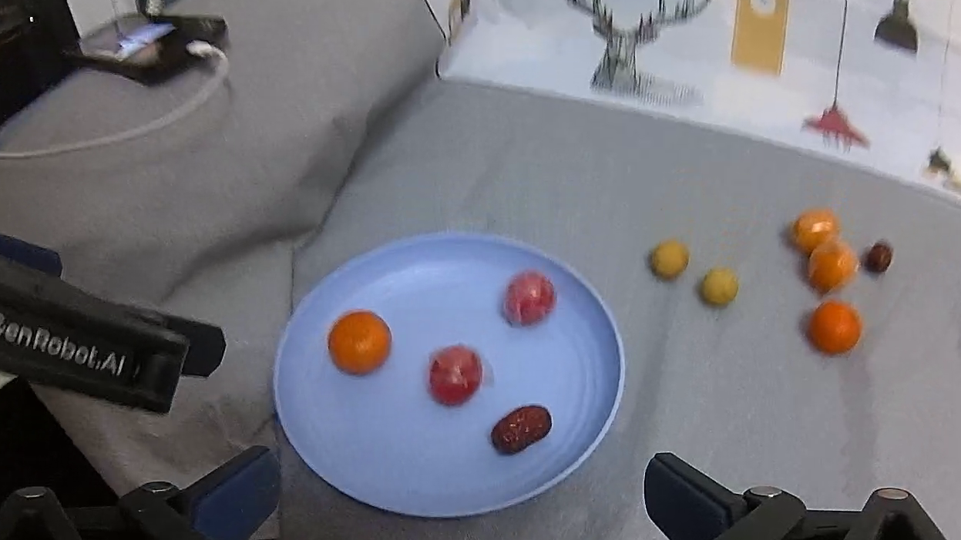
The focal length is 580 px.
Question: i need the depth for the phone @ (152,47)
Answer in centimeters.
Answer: 33.2 cm

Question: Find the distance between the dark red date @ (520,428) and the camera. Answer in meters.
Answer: 0.294 m

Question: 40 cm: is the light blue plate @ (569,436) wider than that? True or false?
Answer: False

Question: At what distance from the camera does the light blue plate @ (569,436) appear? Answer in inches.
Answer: 11.7 in

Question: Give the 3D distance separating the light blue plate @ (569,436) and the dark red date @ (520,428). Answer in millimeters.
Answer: 27 mm

